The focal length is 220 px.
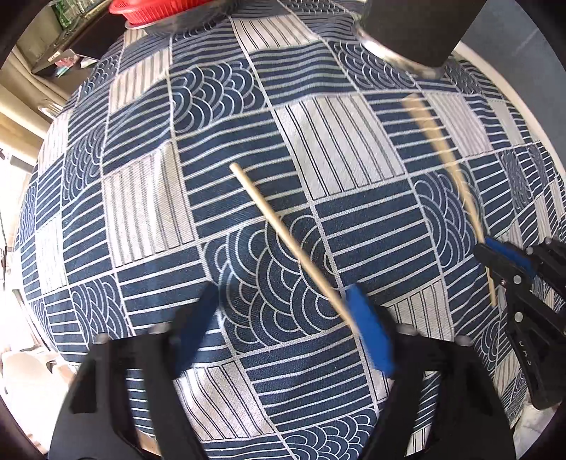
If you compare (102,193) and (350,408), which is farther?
(102,193)

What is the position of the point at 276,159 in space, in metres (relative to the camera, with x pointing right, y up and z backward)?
(-0.003, 0.044, -0.132)

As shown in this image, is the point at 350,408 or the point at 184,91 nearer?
the point at 350,408

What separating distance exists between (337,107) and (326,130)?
2.5 centimetres

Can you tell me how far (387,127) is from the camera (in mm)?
138

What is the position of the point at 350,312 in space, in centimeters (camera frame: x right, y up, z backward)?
(4.1, -4.9, -11.8)

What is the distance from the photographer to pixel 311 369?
112mm

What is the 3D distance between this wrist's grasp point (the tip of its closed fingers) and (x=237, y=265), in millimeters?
30

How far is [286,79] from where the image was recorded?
14.3 cm

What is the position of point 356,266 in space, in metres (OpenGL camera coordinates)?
(0.044, -0.022, -0.122)

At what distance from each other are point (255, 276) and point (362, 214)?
2.89 inches

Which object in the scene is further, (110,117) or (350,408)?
(110,117)

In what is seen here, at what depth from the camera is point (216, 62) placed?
0.147 metres

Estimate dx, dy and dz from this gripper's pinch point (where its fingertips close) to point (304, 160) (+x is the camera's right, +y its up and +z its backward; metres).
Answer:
(0.014, 0.078, -0.001)

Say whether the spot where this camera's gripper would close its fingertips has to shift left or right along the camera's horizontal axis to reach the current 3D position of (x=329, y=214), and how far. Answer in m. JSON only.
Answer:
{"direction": "right", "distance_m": 0.028}

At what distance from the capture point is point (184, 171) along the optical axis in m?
0.130

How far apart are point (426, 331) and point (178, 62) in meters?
0.311

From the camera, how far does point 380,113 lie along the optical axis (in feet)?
0.459

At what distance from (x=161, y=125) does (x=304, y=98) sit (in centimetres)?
11.1

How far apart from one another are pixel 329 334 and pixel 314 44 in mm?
245

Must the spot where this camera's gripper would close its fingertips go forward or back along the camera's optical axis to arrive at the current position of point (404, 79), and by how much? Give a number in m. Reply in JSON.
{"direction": "forward", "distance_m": 0.018}

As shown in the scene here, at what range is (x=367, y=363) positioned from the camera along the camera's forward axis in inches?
4.44

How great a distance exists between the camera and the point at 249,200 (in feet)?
0.418

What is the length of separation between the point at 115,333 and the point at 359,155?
0.216 meters

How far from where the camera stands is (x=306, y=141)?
0.134m
